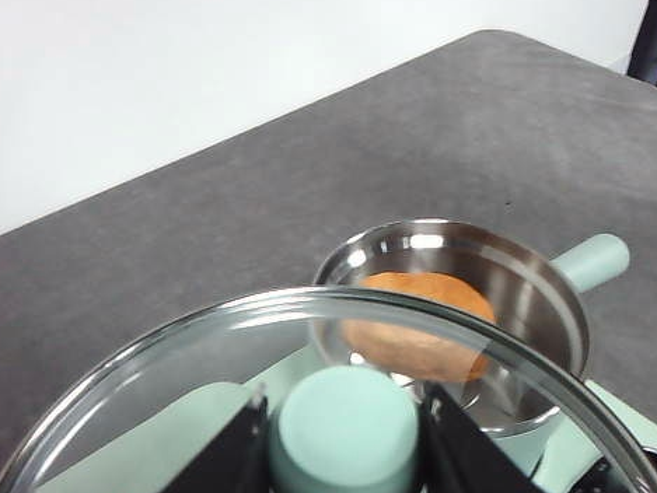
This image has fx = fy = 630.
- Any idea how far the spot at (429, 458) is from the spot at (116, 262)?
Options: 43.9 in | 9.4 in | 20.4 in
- 20.4 in
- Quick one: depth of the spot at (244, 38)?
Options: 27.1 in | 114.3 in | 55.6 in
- 27.1 in
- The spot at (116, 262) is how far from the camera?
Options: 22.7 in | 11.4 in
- 22.7 in
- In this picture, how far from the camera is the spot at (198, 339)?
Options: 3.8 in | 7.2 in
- 7.2 in
